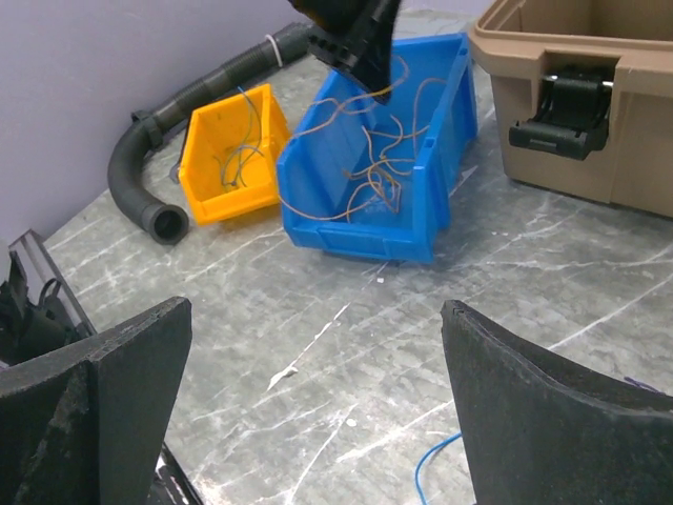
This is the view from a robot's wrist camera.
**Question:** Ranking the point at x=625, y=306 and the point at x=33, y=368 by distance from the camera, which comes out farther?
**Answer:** Probably the point at x=625, y=306.

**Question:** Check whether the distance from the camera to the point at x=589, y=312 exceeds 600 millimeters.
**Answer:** No.

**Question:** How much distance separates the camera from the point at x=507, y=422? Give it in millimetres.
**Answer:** 94 millimeters or so.

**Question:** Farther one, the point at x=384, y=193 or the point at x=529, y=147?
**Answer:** Farther: the point at x=384, y=193

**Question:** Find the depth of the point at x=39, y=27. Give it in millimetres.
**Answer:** 635 millimeters.

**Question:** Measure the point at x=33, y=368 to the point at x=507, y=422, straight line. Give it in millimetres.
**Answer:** About 95 millimeters, straight-line.

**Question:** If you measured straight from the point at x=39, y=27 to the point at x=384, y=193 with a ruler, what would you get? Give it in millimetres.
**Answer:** About 549 millimeters apart.

